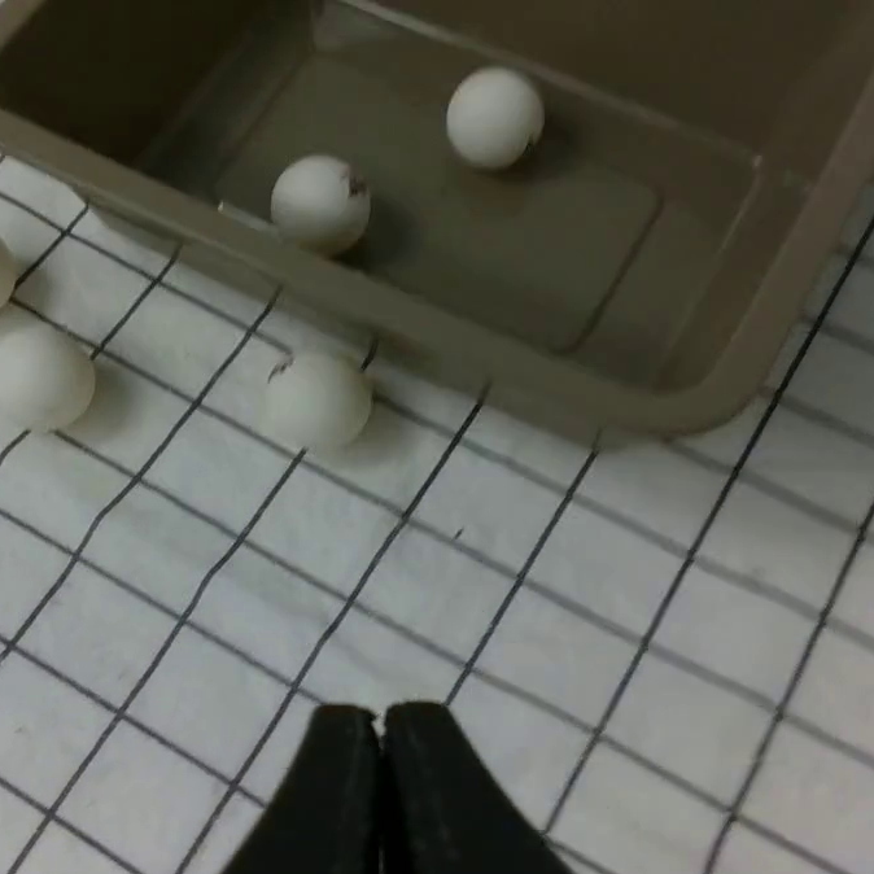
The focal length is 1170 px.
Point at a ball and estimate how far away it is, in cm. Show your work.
Position in the image: (498, 112)
Edges: (457, 154), (530, 81)
Size in the image = sqrt((530 - 457)**2 + (154 - 81)**2) = 103 px
Actual size ~ 3.8 cm
Distance = focal length * actual size / size in the image = 1170 * 3.8 / 103 = 43.2 cm
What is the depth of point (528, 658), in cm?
39.1
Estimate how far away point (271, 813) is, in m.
0.092
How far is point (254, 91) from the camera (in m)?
0.512
